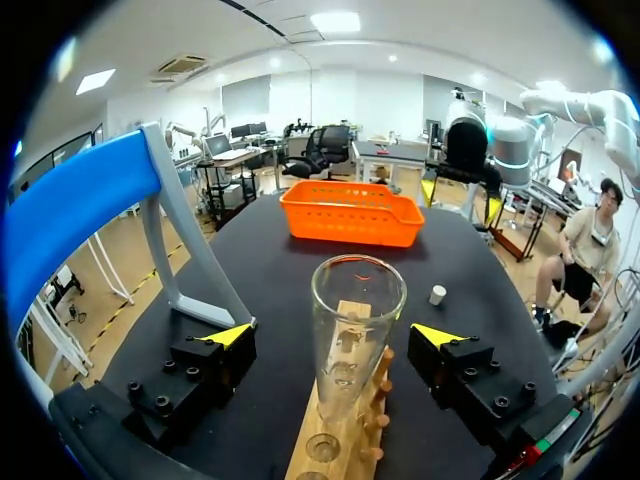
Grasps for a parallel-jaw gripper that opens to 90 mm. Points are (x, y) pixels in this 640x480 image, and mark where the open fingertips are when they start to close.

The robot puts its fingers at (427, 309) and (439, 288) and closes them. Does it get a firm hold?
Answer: Yes

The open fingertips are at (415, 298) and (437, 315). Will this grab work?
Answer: No

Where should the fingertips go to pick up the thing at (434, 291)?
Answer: [[426, 290], [447, 306]]

